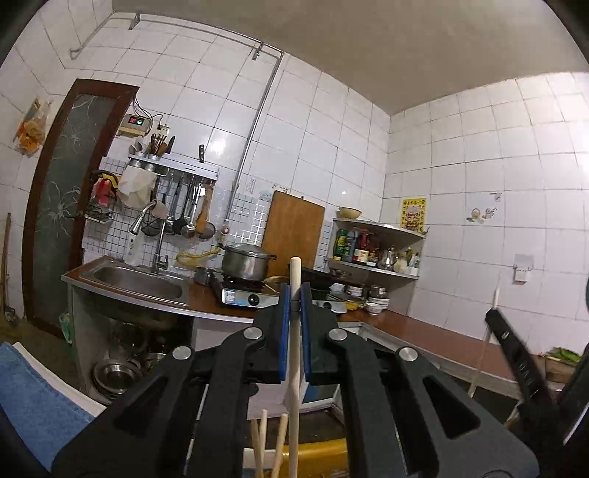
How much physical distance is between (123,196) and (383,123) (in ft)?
7.920

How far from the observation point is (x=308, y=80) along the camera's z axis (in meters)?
1.659

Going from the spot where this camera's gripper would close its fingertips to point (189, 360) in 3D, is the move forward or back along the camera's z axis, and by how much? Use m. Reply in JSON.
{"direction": "back", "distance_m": 0.073}

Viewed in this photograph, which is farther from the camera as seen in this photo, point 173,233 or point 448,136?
point 448,136

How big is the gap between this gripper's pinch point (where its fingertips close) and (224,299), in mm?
881

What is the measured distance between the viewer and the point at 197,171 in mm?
1241

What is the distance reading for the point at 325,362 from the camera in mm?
65

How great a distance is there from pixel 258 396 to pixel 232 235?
101.4 cm

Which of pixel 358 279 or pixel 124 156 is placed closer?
pixel 124 156

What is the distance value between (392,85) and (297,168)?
1284 mm

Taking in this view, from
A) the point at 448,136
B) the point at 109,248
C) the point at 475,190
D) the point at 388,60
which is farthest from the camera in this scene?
the point at 448,136

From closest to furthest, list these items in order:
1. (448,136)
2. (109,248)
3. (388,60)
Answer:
(109,248)
(388,60)
(448,136)

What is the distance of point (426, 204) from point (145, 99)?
7.426 ft

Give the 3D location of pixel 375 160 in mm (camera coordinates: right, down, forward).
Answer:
(788, -717, 2033)

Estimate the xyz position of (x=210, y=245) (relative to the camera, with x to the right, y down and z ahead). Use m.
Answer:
(-0.527, 0.070, 1.359)

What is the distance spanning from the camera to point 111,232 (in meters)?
1.078

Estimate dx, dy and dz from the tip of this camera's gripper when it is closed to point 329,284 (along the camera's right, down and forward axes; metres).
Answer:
(0.209, 0.258, 1.174)

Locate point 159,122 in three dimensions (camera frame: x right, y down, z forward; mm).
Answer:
(-872, -729, 1160)

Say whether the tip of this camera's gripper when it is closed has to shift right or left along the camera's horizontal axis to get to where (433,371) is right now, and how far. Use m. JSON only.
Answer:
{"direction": "right", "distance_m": 0.042}

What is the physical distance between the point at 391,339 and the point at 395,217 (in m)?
1.195

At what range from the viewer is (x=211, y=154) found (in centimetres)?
135.3

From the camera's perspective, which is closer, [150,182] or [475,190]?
[150,182]

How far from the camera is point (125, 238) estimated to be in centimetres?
112.0

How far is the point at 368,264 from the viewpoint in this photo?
1.637m

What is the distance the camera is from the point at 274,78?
1.511 m

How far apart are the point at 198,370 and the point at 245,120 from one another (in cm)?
164.9

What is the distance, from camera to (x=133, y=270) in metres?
1.000
